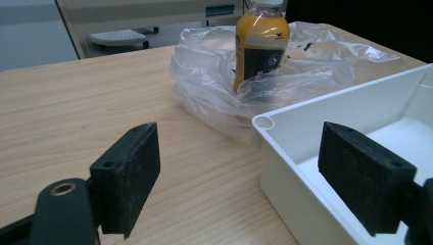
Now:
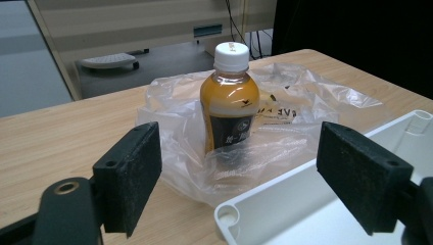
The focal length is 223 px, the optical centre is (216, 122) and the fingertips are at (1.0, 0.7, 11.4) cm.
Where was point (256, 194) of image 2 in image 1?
[288, 111]
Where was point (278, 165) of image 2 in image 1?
[307, 91]
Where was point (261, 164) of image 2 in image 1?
[292, 88]
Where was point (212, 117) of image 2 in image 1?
[247, 50]
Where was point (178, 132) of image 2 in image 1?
[211, 68]
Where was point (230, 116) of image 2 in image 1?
[263, 48]
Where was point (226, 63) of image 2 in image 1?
out of view
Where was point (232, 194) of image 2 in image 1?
[266, 110]
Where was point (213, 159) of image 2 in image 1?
[247, 85]
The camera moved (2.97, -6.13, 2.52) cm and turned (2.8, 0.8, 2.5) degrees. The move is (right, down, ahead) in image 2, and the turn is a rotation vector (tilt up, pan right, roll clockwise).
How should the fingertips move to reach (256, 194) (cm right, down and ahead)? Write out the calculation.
Same point in image 1: (288, 111)
Lens distortion: small
Corrected for the turn = (288, 111) rotated by (-2.8, -0.8, -2.5) degrees = (284, 119)
Shift in y = 119 − 194 = -75 px
Pixels from centre = 119 − 122 = -3 px
Depth = (focal length × move down − pixels from centre × move ahead) ÷ shift = (223 × (-6.13) − (-3) × 2.52) ÷ (-75) = (-1366.99 − (-7.56)) ÷ (-75) = -1359.43 ÷ (-75) = 18.1 cm
Right of the camera = (x − centre x) × depth ÷ focal length = (256 − 216) × 18.1 ÷ 223 = 3.2 cm
Down from the camera = (y − centre y) × depth ÷ focal length = (194 − 122) × 18.1 ÷ 223 = 5.8 cm
From the fingertips = (right, down, depth) − fingertips = (3.2, 5.8, 18.1) − (1.0, 0.7, 11.4) = (2.2, 5.1, 6.7) cm
Between the fingers? no
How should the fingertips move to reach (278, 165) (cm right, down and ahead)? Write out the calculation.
Same point in image 1: (307, 91)
Lens distortion: small
Corrected for the turn = (307, 91) rotated by (-2.8, -0.8, -2.5) degrees = (302, 98)
Shift in y = 98 − 165 = -67 px
Pixels from centre = 98 − 122 = -24 px
Depth = (focal length × move down − pixels from centre × move ahead) ÷ shift = (223 × (-6.13) − (-24) × 2.52) ÷ (-67) = (-1366.99 − (-60.48)) ÷ (-67) = -1306.51 ÷ (-67) = 19.5 cm
Right of the camera = (x − centre x) × depth ÷ focal length = (278 − 216) × 19.5 ÷ 223 = 5.4 cm
Down from the camera = (y − centre y) × depth ÷ focal length = (165 − 122) × 19.5 ÷ 223 = 3.8 cm
From the fingertips = (right, down, depth) − fingertips = (5.4, 3.8, 19.5) − (1.0, 0.7, 11.4) = (4.4, 3.1, 8.1) cm
Between the fingers? no
